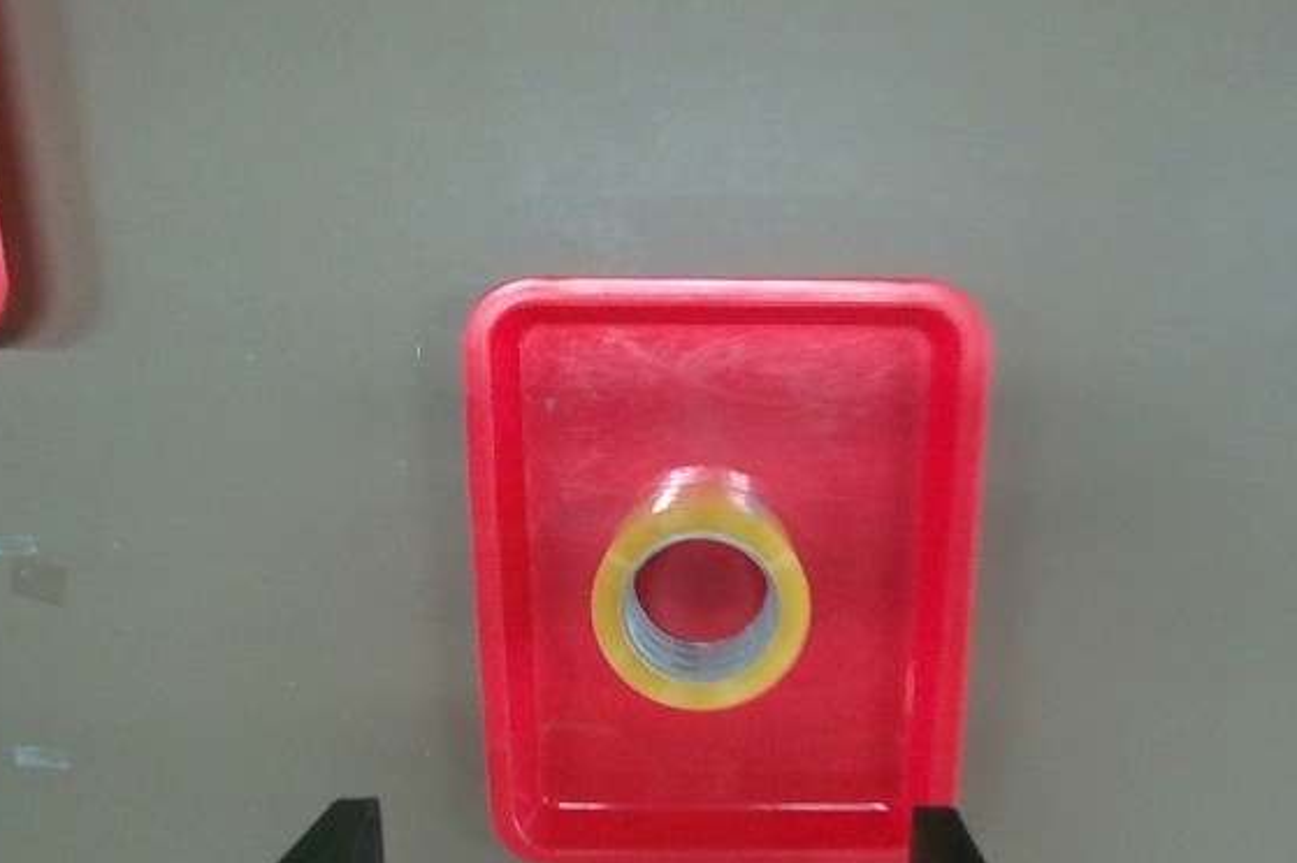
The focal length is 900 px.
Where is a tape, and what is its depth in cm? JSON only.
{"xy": [699, 676], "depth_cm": 47.1}
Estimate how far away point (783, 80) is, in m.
0.444
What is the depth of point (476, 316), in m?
0.442
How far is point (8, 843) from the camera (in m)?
0.542
